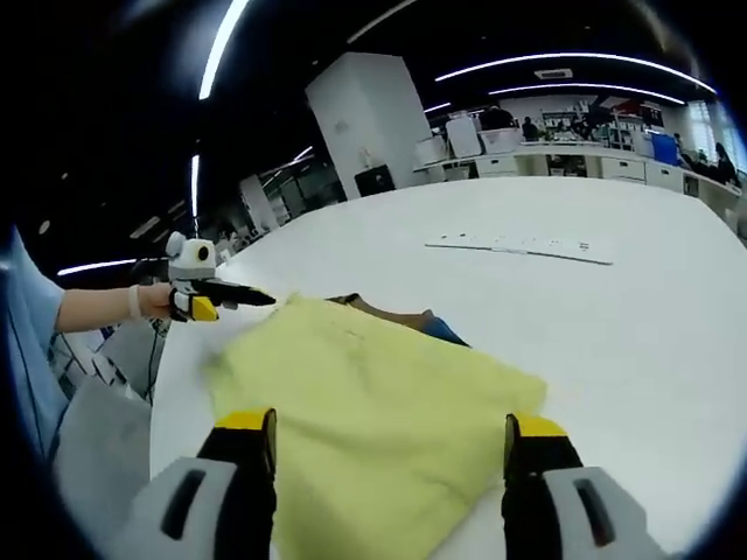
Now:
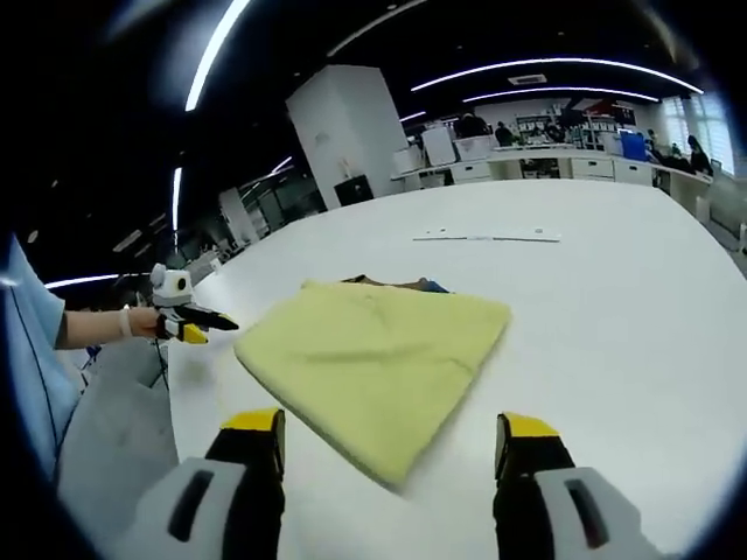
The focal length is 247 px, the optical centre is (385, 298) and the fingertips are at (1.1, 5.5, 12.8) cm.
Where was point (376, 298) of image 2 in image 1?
[360, 336]
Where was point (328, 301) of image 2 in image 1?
[306, 330]
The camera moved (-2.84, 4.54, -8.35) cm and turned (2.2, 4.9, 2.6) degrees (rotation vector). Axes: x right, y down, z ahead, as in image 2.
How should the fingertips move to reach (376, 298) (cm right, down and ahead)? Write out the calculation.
Same point in image 1: (360, 336)
Lens distortion: small
Corrected for the turn = (360, 336) rotated by (-2.2, -4.9, -2.6) degrees = (340, 348)
Parallax in y = 348 - 298 = 50 px
Pixels from centre = 348 - 298 = 50 px
Depth = (focal length * move down - pixels from centre * move ahead) / parallax = (247 * 4.54 - 50 * (-8.35)) / 50 = (1121.38 - (-417.5)) / 50 = 1538.88 / 50 = 30.8 cm
Right of the camera = (x - centre x) * depth / focal length = (376 - 385) * 30.8 / 247 = -1.1 cm
Down from the camera = (y - centre y) * depth / focal length = (298 - 298) * 30.8 / 247 = 0.0 cm
From the fingertips = (right, down, depth) - fingertips = (-1.1, 0.0, 30.8) - (1.1, 5.5, 12.8) = (-2.2, -5.5, 18.0) cm
Would closing now pinch that exact spot? no
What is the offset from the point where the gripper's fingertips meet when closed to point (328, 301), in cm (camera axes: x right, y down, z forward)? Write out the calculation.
Same point in image 1: (306, 330)
Lens distortion: small
Corrected for the turn = (306, 330) rotated by (-2.2, -4.9, -2.6) degrees = (283, 345)
Parallax in x = 283 - 328 = -45 px
Pixels from centre = 283 - 385 = -102 px
Depth = (focal length * move right - pixels from centre * move ahead) / parallax = (247 * (-2.84) - (-102) * (-8.35)) / (-45) = (-701.48 - 851.7) / (-45) = -1553.18 / (-45) = 34.5 cm
Right of the camera ≈ -8.1 cm
Down from the camera ≈ 0.5 cm
From the fingertips = (right, down, depth) - fingertips = (-8.1, 0.5, 34.5) - (1.1, 5.5, 12.8) = (-9.2, -5.0, 21.7) cm
Would closing now pinch that exact spot? no
